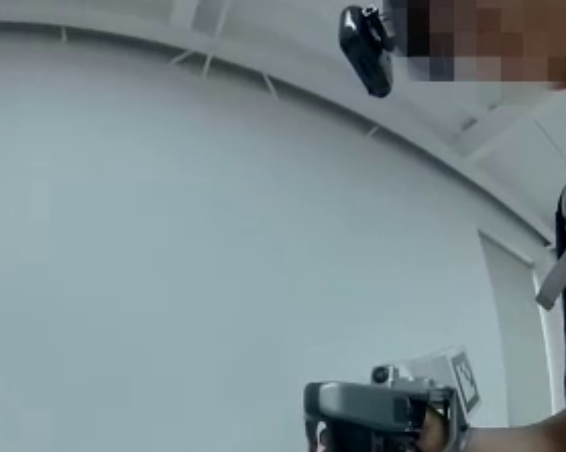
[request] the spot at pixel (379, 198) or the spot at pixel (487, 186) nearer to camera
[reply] The spot at pixel (379, 198)
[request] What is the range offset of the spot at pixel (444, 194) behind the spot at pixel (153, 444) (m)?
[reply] ~1.44 m
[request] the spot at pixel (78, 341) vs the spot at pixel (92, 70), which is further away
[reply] The spot at pixel (92, 70)
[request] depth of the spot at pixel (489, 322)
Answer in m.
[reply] ~1.70 m
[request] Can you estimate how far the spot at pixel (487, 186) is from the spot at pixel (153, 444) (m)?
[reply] ~2.60 m
